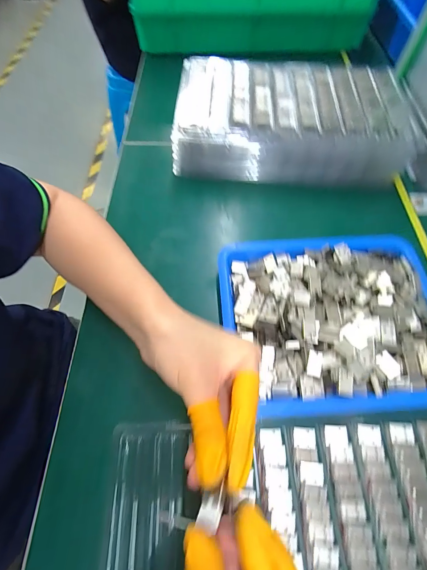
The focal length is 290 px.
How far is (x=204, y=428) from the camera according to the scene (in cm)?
17.3

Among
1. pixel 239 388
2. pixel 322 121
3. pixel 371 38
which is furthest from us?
pixel 371 38

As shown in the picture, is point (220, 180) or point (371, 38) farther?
point (371, 38)

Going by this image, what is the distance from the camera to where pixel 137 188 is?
0.396 metres

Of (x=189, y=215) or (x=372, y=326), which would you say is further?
(x=189, y=215)

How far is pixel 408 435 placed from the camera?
0.254m

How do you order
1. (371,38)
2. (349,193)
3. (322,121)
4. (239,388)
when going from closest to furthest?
(239,388)
(322,121)
(349,193)
(371,38)

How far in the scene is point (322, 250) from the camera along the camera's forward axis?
1.042 ft

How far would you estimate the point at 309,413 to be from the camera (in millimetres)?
247

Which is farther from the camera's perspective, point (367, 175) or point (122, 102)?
point (122, 102)

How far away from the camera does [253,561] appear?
14.5 centimetres

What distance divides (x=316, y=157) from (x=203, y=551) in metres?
0.381

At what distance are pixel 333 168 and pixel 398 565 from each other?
384mm

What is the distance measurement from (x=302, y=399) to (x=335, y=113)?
34.2 cm

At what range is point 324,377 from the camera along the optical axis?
0.876ft

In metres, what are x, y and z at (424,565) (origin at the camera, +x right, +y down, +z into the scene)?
(0.152, 0.201, 0.217)

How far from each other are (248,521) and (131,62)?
1203 mm

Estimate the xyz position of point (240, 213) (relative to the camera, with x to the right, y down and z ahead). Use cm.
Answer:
(4.1, -11.0, 44.0)

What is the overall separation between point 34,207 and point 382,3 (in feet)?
2.153

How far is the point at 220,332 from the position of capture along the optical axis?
21.3cm

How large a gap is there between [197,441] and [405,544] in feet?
0.620

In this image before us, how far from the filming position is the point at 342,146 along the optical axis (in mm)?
350

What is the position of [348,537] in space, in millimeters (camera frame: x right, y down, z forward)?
(101, 188, 224)
